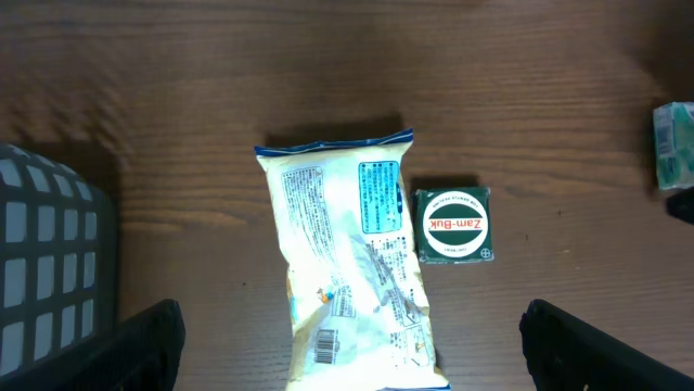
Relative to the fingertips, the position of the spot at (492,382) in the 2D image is lower.
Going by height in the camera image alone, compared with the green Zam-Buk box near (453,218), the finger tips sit lower.
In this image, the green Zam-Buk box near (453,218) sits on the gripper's right.
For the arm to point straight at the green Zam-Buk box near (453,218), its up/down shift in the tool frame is 7.6 cm down.
